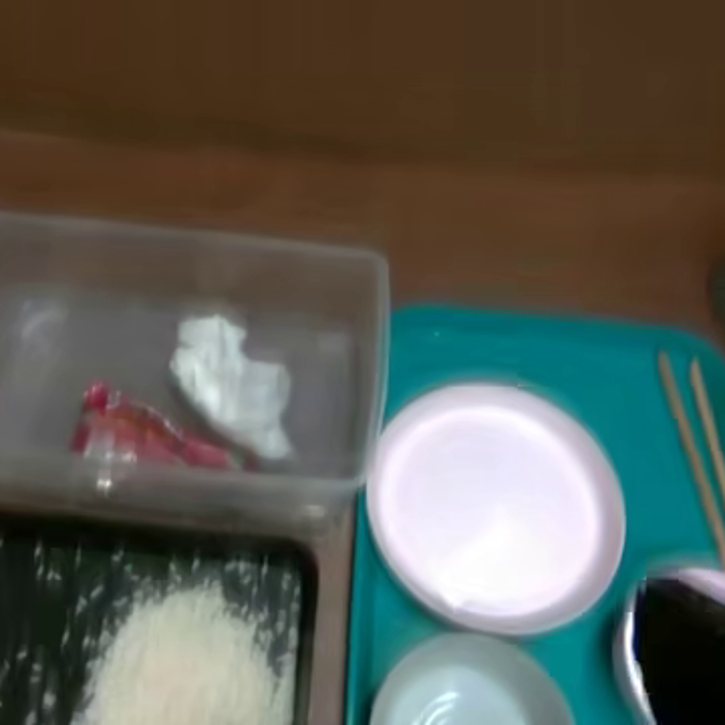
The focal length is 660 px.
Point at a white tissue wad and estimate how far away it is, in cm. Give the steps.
Pixel: (232, 385)
Edge pixels: (208, 419), (261, 361)
Span in pixels = √((261 - 208)² + (419 - 361)²) = 79 px
Actual span ≈ 5.6 cm
Distance = focal length × actual span / span in pixels = 660 × 5.6 / 79 = 46.8 cm
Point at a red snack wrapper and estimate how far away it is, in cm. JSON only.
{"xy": [125, 431], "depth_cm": 46.8}
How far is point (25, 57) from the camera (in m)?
0.617
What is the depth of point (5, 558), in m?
0.449
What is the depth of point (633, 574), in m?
0.465
